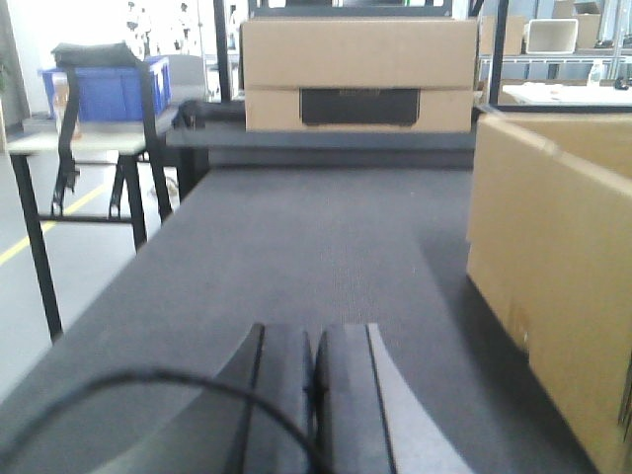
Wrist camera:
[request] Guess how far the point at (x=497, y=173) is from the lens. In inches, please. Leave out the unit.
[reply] 18.9
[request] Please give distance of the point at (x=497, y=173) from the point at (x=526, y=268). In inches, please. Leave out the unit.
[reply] 4.1
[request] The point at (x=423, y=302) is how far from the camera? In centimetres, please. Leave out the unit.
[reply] 54.3
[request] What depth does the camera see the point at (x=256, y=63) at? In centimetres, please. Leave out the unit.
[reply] 99.3
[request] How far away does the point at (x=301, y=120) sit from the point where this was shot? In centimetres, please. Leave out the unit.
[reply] 102.9
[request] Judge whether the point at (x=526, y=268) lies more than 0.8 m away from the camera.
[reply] no
